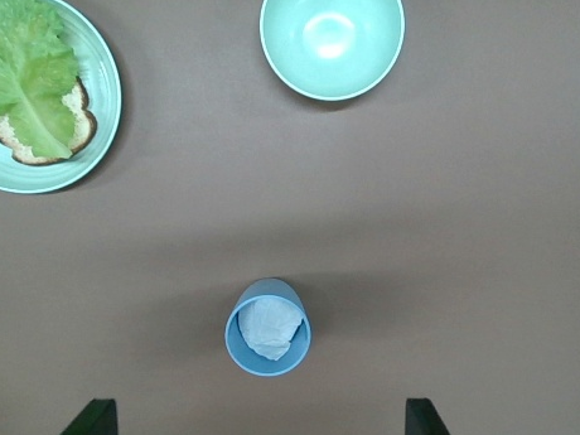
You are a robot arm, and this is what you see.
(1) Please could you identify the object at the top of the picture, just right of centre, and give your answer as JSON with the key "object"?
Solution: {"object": "bowl"}
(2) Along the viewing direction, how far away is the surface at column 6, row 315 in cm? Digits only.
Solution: 54.6
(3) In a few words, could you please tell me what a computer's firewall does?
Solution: Filters network traffic
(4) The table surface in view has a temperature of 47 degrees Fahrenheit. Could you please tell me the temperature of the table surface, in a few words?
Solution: 47 degrees Fahrenheit
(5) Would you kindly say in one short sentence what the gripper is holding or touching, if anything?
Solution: The gripper isn't holding or touching anything.
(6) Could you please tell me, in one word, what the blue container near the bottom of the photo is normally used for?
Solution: Drinking
